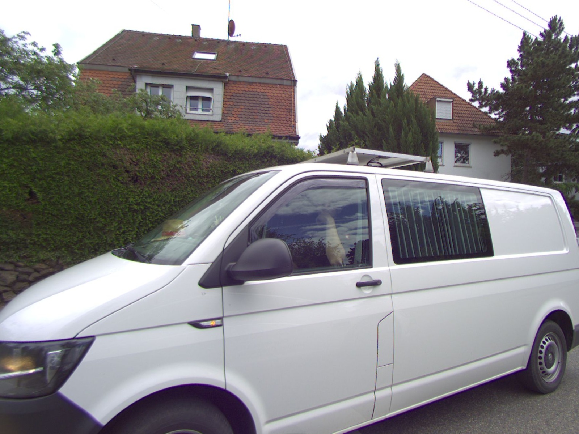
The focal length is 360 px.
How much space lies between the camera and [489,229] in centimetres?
298

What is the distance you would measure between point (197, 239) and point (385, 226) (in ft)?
4.05

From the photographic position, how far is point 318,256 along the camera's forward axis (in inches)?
91.4

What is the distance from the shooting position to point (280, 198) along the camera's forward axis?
2.10m

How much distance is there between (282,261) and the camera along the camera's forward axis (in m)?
2.74

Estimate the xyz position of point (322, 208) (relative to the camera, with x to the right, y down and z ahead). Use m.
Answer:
(0.23, -0.06, 2.44)

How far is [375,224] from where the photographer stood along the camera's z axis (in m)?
2.35

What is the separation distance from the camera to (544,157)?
2037 centimetres

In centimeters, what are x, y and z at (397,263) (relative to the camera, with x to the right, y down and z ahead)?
(73, 30, 238)

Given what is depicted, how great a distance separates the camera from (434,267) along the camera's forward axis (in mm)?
2527

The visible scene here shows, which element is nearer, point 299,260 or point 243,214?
point 243,214

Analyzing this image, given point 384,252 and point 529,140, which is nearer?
point 384,252

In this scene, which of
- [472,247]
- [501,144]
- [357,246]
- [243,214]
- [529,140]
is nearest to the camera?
[243,214]

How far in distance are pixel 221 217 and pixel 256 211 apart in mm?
211

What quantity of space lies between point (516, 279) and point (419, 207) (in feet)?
3.83

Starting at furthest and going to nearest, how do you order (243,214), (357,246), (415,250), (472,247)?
(472,247), (415,250), (357,246), (243,214)

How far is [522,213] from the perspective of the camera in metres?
3.30

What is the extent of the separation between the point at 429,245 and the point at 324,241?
0.91m

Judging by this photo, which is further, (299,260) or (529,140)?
(529,140)

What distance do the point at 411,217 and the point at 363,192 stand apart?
0.51 m

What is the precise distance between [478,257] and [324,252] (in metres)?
1.45

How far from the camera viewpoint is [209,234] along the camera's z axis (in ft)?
5.87

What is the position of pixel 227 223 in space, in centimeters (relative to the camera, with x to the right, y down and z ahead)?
(-33, 3, 187)
